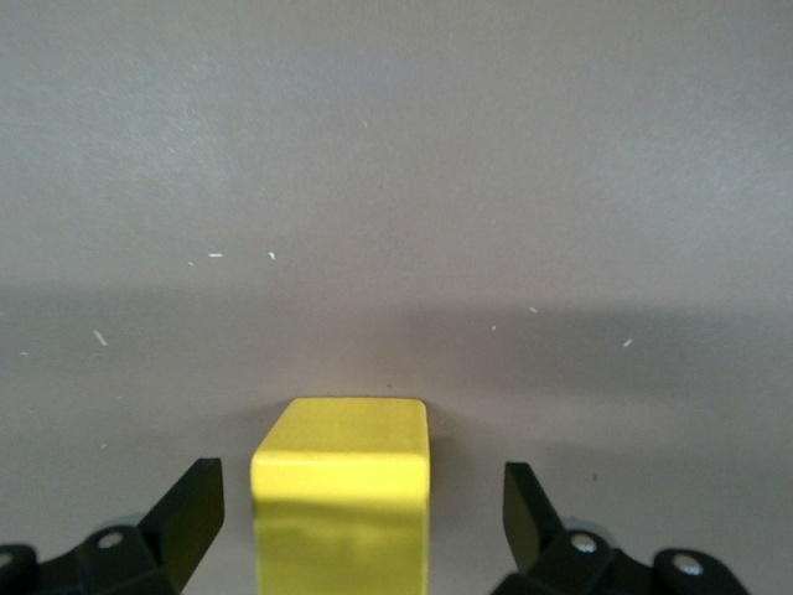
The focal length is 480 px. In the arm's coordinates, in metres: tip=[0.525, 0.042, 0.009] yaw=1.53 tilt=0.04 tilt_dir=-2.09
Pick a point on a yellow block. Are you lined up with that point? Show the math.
Yellow block: at (340, 471)
Where the gripper would land: (367, 474)
Error right in the picture ~ -0.005 m
Error up in the picture ~ 0.016 m
Picture right, in the arm's axes = (cos(yaw), sin(yaw)) = (cos(1.53), sin(1.53)) = (0.041, 0.999)
Picture up, in the arm's axes = (-sin(yaw), cos(yaw)) = (-0.999, 0.041)
Move = error right * picture right + error up * picture up = -0.005 * (0.041, 0.999) + 0.016 * (-0.999, 0.041) = (-0.016, -0.004) m
New position = tip + move = (0.525, 0.042) + (-0.016, -0.004) = (0.509, 0.038) m
Length of the move = sqrt((-0.016)**2 + (-0.004)**2) = 0.016 m
Lined up (within 0.02 m)? 0.016 < 0.02, so yes
